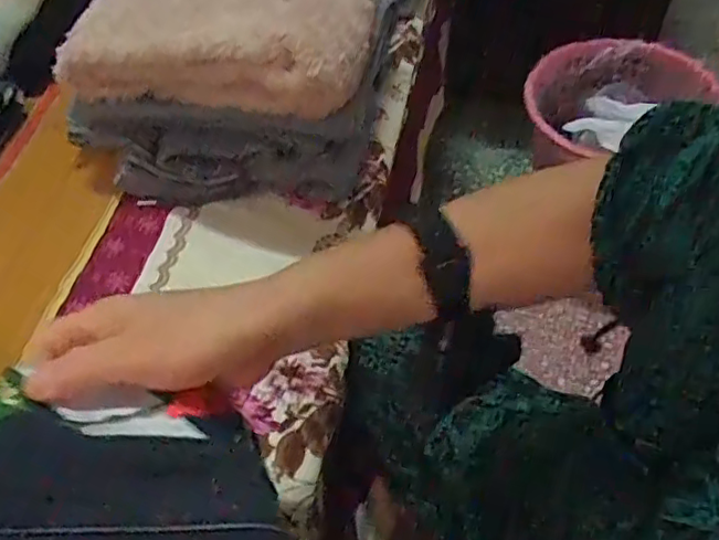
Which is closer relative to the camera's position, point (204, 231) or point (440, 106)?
point (204, 231)

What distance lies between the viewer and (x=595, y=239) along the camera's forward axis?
1.175 feet

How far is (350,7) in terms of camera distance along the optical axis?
0.557 metres

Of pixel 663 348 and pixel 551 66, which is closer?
pixel 663 348

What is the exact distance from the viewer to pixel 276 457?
476 mm

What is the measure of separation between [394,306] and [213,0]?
37.6 centimetres

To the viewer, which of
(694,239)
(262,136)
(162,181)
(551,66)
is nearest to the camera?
(694,239)

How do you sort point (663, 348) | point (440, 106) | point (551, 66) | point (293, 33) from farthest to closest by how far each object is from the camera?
point (440, 106), point (551, 66), point (293, 33), point (663, 348)

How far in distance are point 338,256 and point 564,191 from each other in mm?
143

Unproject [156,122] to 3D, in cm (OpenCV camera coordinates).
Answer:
(-18.9, -13.8, 60.3)

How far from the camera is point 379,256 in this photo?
0.342 meters

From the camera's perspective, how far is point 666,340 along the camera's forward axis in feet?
1.198

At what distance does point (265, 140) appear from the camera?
58.1 centimetres

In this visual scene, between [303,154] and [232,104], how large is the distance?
7.5cm

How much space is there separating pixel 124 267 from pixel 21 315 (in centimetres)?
9.8

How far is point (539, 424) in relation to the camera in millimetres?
497

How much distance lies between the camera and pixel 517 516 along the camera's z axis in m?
0.513

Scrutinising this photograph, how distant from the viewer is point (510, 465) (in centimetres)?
51.1

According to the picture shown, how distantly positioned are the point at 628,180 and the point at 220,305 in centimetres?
22.3

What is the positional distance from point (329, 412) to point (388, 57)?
431 millimetres

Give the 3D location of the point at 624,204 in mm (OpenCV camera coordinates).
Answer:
(139, -34, 340)

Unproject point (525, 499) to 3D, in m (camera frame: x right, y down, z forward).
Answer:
(0.128, 0.177, 0.510)

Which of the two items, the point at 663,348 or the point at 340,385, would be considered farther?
the point at 340,385
